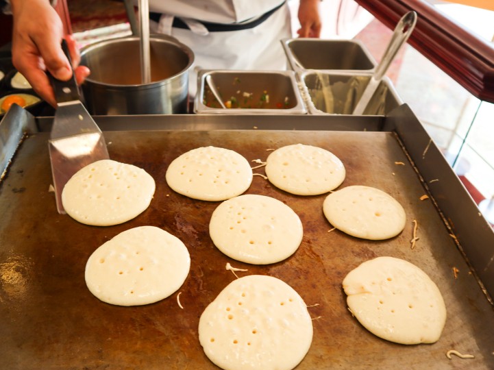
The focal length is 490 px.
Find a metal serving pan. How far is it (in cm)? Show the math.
Position in the image: (249, 93)
Opposite edges: (196, 90), (301, 94)
Size in the image = sqrt((301 - 196)**2 + (94 - 90)**2) = 105 px
Real size ~ 18.7 cm
Depth = focal length * real size / size in the image = 490 * 18.7 / 105 = 87.3 cm
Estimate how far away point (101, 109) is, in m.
0.75
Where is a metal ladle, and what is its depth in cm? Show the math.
Position in the image: (386, 59)
Opposite edges: (356, 114), (414, 11)
Size in the image = sqrt((414 - 356)**2 + (114 - 11)**2) = 118 px
Real size ~ 18.2 cm
Depth = focal length * real size / size in the image = 490 * 18.2 / 118 = 75.6 cm
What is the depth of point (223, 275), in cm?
58.6
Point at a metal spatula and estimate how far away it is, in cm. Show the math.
Position in the image: (72, 136)
Opposite edges: (64, 40), (64, 214)
Size in the image = 214 - 40 = 174 px
Real size ~ 24.5 cm
Depth = focal length * real size / size in the image = 490 * 24.5 / 174 = 69.0 cm
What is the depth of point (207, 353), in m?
0.51
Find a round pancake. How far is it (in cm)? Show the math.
Position in the image: (255, 327)
Opposite edges: (199, 333), (310, 323)
Size in the image = sqrt((310 - 199)**2 + (333 - 323)**2) = 111 px
Real size ~ 12.1 cm
Depth = focal length * real size / size in the image = 490 * 12.1 / 111 = 53.4 cm
